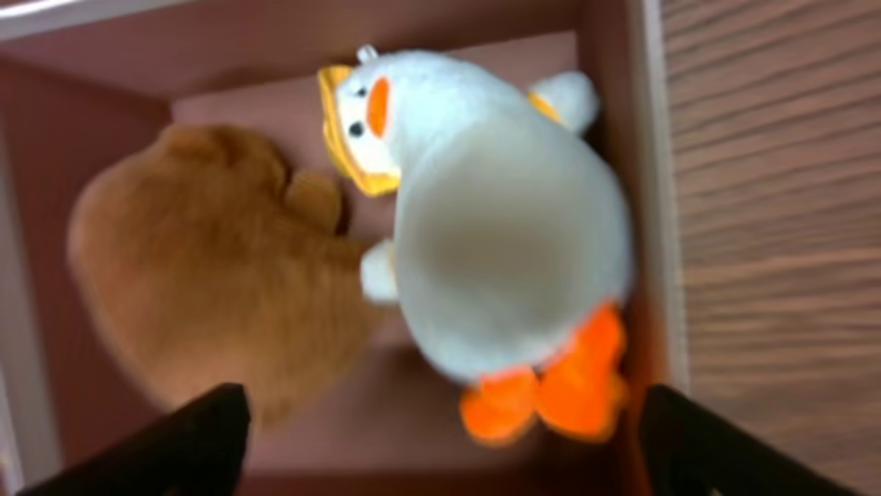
Query: How far must the end effector travel sideways and vertically to aim directly at the brown plush, in centimetres?
Result: Just 6.4 cm left and 1.2 cm up.
Query: how far to the container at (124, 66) from the fingertips
Use centimetres.
Result: The fingertips are 15.8 cm from the container.
Query: how much to move the arm left or right and up or down so it lines up with the white duck-ish toy
Use centimetres.
Result: About 1.8 cm right and 1.5 cm up.
Query: Would the gripper still be short of the brown plush after advancing 2 cm in the direction it points?
Result: Yes
